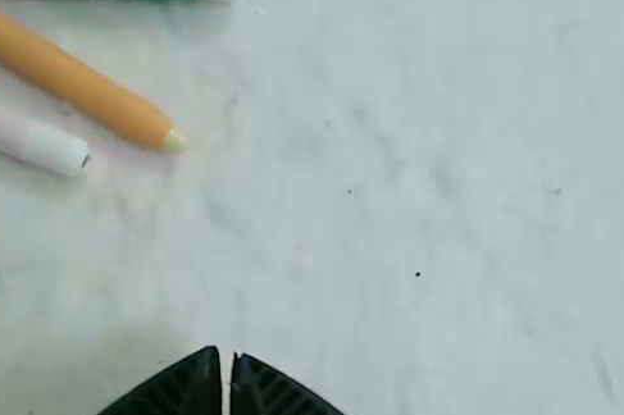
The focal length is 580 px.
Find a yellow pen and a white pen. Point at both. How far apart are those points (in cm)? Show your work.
Yellow pen: pixel (73, 78), depth ≈ 16.2 cm
White pen: pixel (1, 130), depth ≈ 16.0 cm
Gap in the image plane ≈ 2.4 cm
Depth gap = 16.2 − 16.0 = 0.2 cm
Total distance = √(gap in the image plane² + depth gap²) = √(2.4² + 0.2²) = 2.4 cm
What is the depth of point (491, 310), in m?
0.163
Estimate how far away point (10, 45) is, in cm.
16.3
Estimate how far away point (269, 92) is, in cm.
17.4
